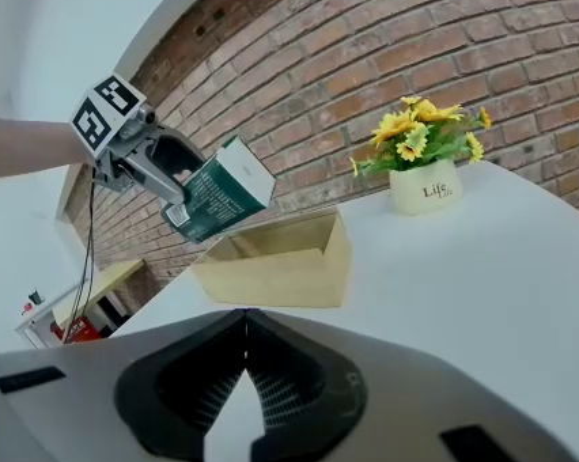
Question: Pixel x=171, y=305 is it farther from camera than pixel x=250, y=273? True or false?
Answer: True.

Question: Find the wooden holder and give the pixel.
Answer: x=280, y=264

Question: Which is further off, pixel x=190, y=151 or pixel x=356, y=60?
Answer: Pixel x=356, y=60.

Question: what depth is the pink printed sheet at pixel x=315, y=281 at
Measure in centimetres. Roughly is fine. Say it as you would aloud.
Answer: Not visible.

